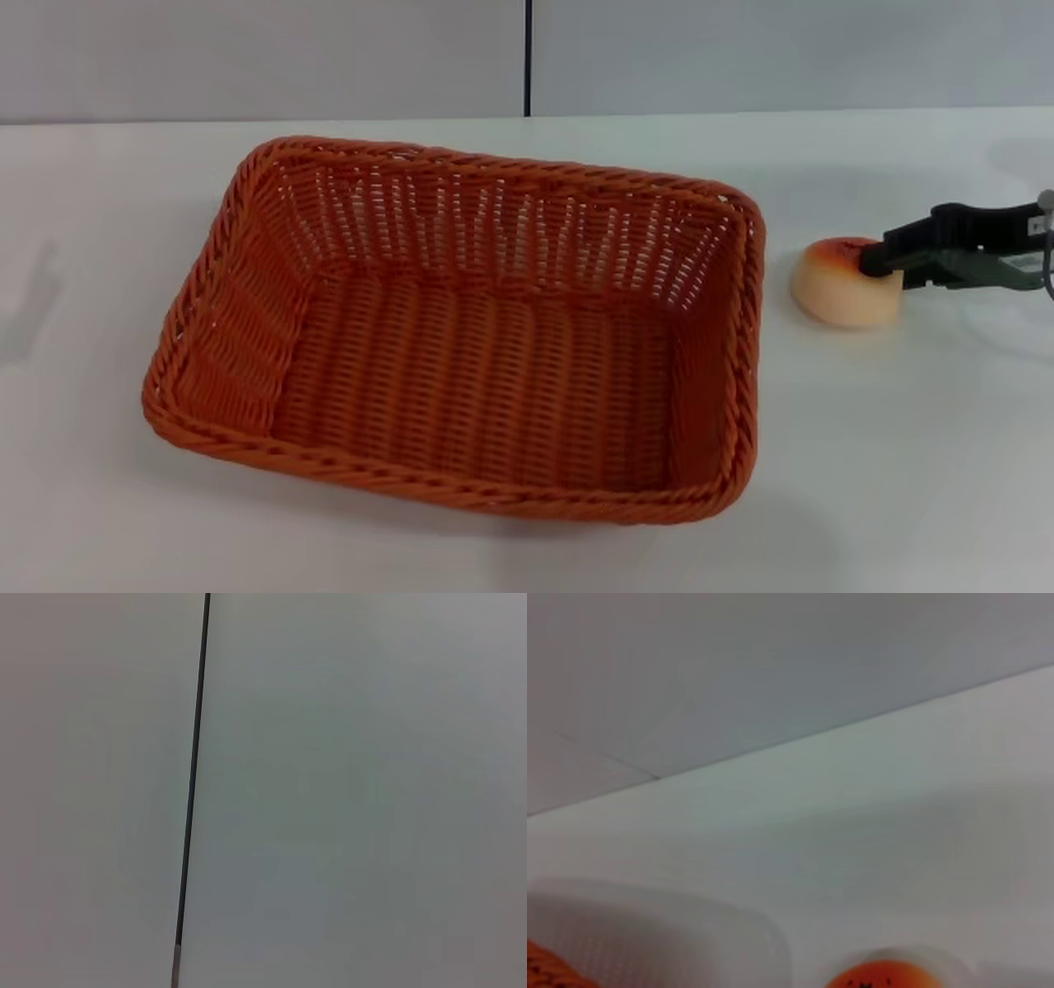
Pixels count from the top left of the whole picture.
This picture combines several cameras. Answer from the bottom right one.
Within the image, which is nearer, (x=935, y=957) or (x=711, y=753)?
(x=935, y=957)

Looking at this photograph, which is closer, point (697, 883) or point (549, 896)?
point (697, 883)

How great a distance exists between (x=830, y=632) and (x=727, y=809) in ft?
0.440

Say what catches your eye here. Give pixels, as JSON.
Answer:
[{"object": "basket", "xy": [541, 968]}]

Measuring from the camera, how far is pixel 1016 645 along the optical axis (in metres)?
0.206

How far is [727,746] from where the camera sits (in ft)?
0.937

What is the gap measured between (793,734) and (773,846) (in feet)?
0.204

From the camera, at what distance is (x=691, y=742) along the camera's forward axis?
0.281m

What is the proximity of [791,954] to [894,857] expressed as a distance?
69 millimetres

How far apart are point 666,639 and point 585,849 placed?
0.694 ft

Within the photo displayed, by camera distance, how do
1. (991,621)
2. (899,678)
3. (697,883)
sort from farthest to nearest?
(697,883)
(899,678)
(991,621)

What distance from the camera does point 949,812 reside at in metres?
0.222

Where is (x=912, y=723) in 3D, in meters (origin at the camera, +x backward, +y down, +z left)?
(-0.246, -0.034, -0.057)

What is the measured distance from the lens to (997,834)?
0.208 m

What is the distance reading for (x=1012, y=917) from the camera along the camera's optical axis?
0.195 m

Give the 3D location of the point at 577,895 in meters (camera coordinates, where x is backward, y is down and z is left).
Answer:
(-0.344, 0.071, 0.149)

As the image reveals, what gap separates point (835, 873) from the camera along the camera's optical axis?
0.795 feet

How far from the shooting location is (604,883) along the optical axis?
0.333 m
